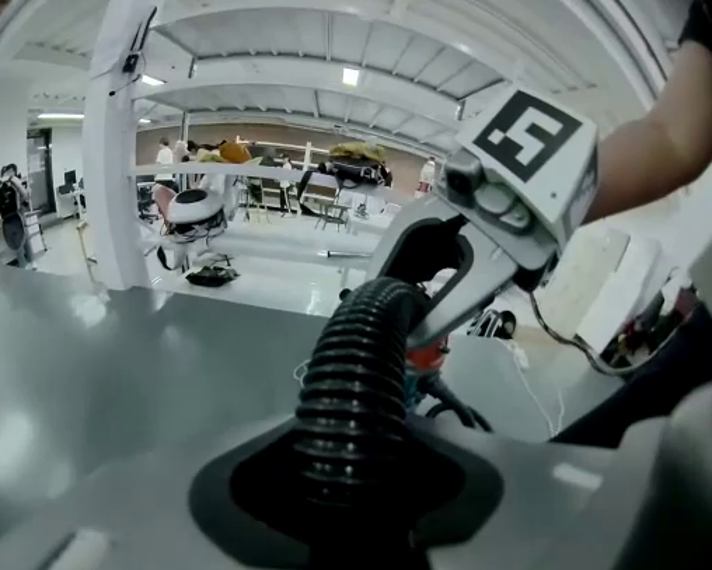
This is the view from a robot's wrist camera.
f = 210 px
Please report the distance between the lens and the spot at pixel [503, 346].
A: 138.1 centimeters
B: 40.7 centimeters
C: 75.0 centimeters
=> A
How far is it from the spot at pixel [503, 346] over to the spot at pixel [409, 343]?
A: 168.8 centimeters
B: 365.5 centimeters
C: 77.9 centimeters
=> A
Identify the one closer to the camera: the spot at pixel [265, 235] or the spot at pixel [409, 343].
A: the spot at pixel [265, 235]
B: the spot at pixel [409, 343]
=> B
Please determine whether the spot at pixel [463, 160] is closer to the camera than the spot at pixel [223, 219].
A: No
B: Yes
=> B
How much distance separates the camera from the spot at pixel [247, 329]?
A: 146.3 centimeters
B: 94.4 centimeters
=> B
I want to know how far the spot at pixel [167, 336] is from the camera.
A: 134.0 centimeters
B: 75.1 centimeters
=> B
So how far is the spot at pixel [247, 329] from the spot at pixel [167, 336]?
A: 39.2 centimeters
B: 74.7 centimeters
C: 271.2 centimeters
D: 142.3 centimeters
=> A
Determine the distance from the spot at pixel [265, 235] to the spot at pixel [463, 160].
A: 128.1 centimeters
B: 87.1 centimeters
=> A
